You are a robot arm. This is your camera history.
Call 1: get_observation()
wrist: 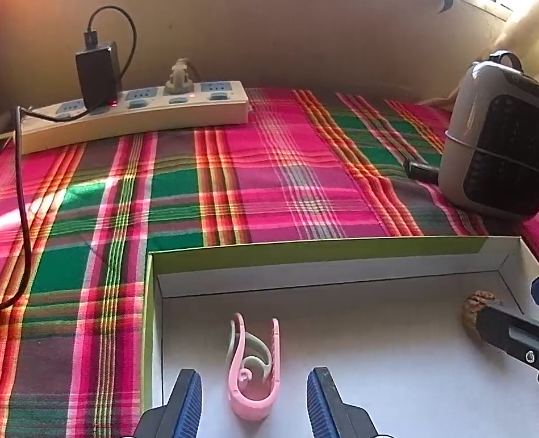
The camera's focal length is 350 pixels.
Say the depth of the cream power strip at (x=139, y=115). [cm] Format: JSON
{"result_cm": 32.2}

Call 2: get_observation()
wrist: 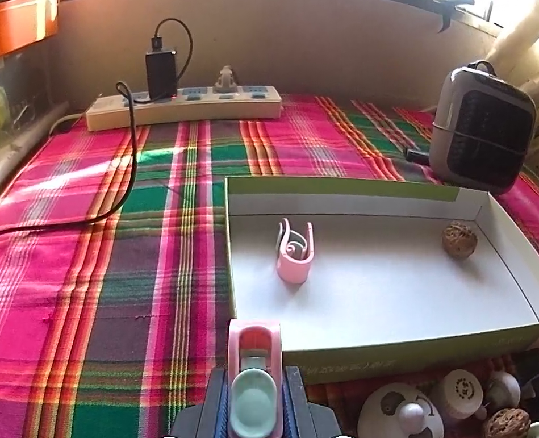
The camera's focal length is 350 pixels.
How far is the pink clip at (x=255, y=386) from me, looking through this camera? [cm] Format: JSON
{"result_cm": 9.7}

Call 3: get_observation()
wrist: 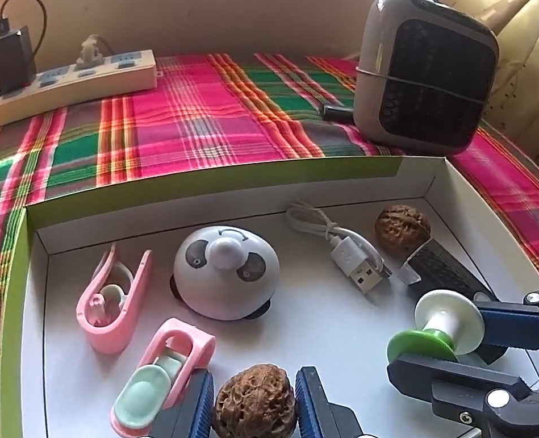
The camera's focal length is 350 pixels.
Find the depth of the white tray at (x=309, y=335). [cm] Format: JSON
{"result_cm": 14.1}

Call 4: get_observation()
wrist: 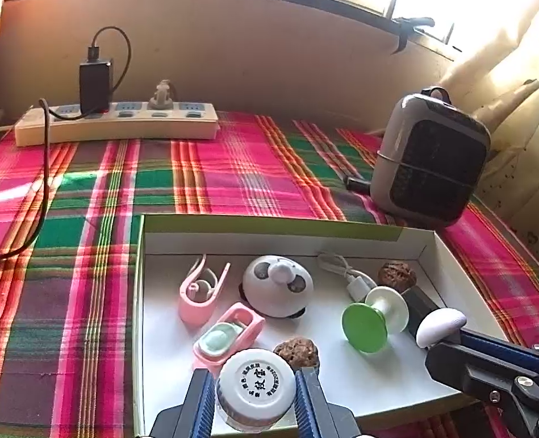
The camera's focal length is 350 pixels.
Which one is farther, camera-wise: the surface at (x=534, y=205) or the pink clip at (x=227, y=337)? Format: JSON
{"result": "surface at (x=534, y=205)"}

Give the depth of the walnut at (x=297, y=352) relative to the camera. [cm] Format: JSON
{"result_cm": 15.9}

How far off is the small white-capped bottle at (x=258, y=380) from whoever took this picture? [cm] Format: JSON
{"result_cm": 10.6}

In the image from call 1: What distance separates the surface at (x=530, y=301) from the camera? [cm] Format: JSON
{"result_cm": 18.6}

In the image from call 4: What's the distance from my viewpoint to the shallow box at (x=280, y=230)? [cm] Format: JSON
{"result_cm": 24.7}

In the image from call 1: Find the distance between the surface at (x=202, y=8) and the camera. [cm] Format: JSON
{"result_cm": 41.3}

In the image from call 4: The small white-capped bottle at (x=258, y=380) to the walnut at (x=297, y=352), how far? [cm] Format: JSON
{"result_cm": 5.7}

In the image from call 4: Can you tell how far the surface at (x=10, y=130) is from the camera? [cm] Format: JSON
{"result_cm": 36.3}

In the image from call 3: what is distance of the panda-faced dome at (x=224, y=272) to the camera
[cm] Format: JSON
{"result_cm": 13.8}

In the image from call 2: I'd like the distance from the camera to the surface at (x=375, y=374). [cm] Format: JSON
{"result_cm": 16.2}

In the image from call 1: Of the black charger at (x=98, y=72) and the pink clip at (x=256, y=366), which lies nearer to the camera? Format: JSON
{"result": "pink clip"}

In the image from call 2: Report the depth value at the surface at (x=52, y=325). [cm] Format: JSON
{"result_cm": 17.8}

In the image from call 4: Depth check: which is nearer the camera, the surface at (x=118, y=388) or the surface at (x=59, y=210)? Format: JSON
{"result": "surface at (x=118, y=388)"}

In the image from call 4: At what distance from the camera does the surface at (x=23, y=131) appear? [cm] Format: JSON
{"result_cm": 33.7}

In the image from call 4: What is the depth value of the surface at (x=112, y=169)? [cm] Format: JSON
{"result_cm": 32.4}

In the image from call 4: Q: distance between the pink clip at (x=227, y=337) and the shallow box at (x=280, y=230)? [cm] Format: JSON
{"result_cm": 10.0}

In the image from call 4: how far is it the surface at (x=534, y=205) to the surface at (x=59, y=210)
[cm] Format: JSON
{"result_cm": 101.0}

